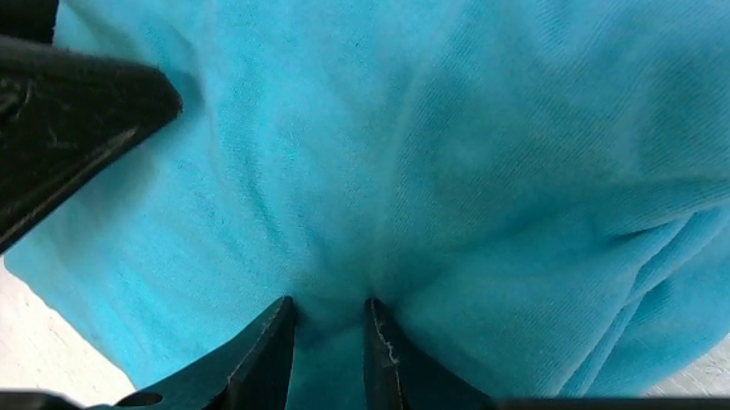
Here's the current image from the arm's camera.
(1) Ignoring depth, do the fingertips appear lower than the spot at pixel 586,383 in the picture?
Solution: No
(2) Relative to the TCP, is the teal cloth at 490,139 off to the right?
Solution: Yes
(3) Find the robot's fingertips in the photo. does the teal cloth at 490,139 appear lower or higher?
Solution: Higher
